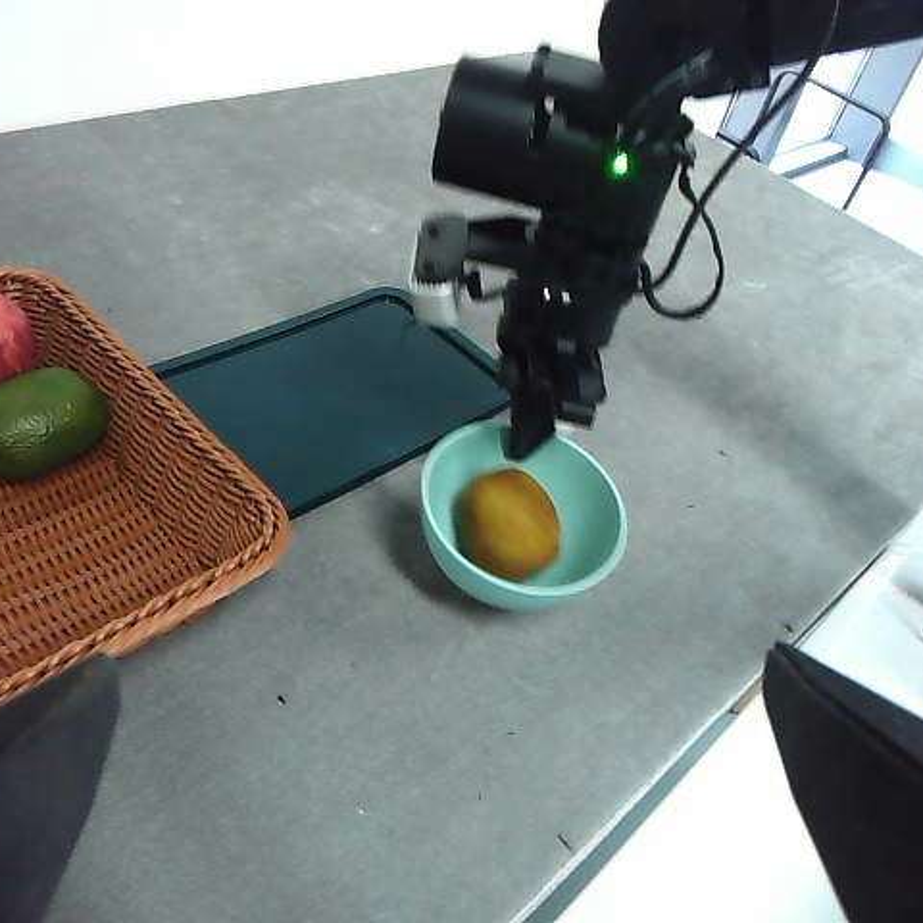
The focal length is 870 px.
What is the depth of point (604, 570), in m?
0.479
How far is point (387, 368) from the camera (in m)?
0.662
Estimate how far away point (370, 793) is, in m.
0.426
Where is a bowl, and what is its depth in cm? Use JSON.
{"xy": [587, 498], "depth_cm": 53.3}
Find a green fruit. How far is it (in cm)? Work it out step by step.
Pixel: (43, 418)
Endpoints: (8, 382), (52, 469)
Size in pixels = sqrt((52 - 8)**2 + (469 - 382)**2) = 97 px
Real size ~ 5.4 cm
Distance from the camera = focal length * real size / size in pixels = 870 * 5.4 / 97 = 48.4 cm
